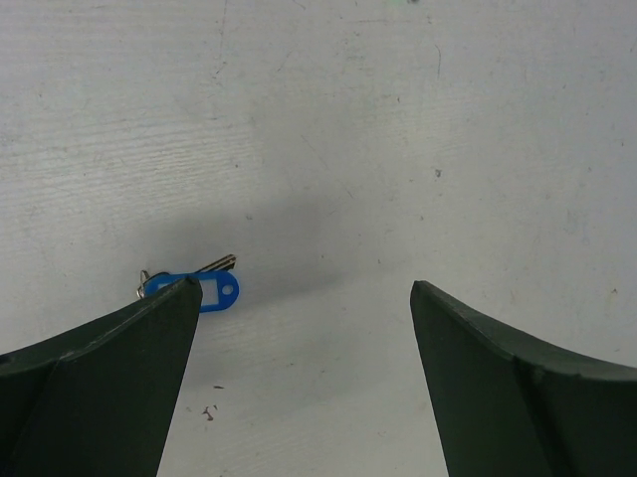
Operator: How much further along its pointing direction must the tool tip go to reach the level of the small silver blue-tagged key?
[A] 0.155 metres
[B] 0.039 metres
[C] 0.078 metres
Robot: B
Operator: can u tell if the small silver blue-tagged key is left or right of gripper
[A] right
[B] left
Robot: B
